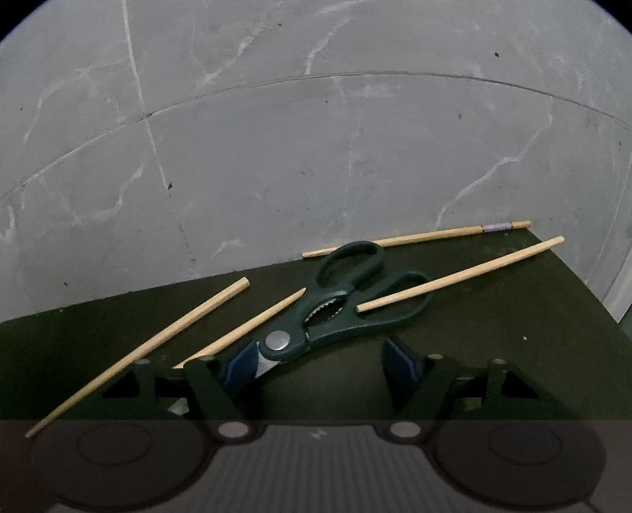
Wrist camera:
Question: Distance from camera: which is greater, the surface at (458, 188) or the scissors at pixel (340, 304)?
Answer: surface at (458, 188)

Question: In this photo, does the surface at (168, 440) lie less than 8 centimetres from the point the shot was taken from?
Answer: yep

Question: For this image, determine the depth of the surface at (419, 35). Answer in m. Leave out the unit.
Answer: 0.140

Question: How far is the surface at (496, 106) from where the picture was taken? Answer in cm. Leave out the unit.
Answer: 17.6

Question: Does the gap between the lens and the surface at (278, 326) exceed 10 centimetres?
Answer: yep

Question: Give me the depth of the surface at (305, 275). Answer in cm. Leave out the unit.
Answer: 21.9

